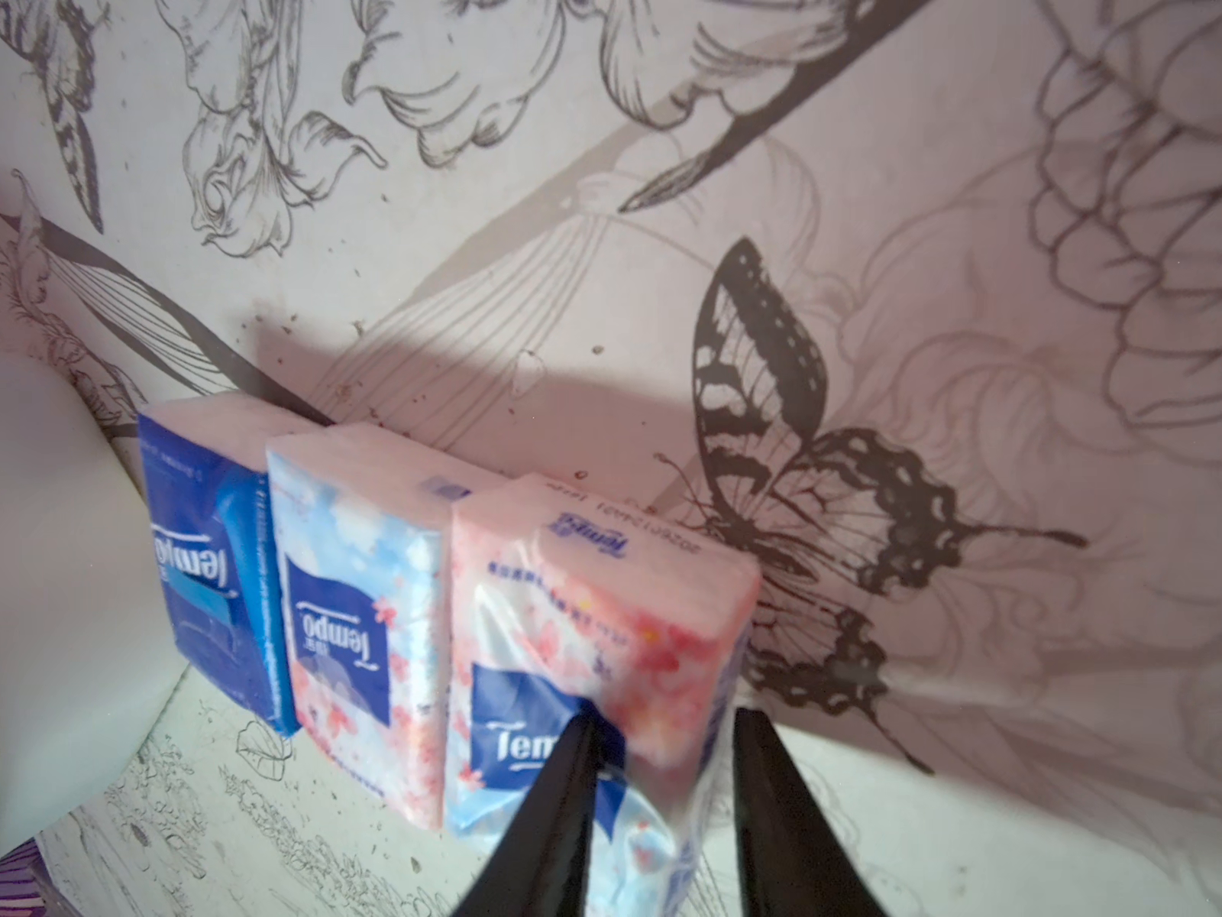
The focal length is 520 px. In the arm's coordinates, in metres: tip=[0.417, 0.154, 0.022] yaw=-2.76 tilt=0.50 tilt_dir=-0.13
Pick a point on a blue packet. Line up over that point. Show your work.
Blue packet: pixel (202, 437)
Spot straight below the gripper: (670, 743)
Gap right in the picture ≈ -0.119 m
Gap up in the picture ≈ 0.045 m
Picture right, in the arm's axes = (cos(yaw), sin(yaw)) = (cos(-2.76), sin(-2.76)) = (-0.928, -0.372)
Picture up, in the arm's axes = (-sin(yaw), cos(yaw)) = (0.372, -0.928)
Move = gap right × picture right + gap up × picture up = -0.119 × (-0.928, -0.372) + 0.045 × (0.372, -0.928) = (0.127, 0.003) m
Goal = tip + move = (0.417, 0.154) + (0.127, 0.003) = (0.544, 0.157) m
Distance to move = √(0.127² + 0.003²) = 0.127 m
Lined up to begin with (within 0.02 m)? 0.127 ≥ 0.02, so no
